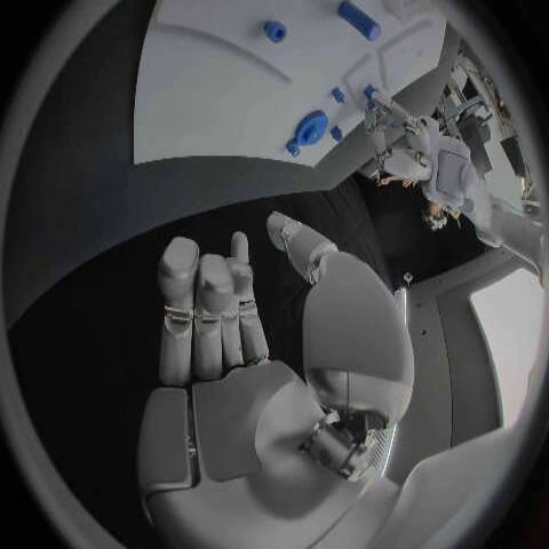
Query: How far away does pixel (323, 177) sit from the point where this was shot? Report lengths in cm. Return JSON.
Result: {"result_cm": 53.6}
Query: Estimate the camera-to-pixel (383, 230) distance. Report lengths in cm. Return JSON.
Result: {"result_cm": 258.1}
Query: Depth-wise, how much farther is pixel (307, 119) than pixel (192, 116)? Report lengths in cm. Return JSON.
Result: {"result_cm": 7.7}
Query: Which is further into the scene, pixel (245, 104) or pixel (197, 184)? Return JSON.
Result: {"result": "pixel (197, 184)"}
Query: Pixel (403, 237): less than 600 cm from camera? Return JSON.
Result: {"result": true}
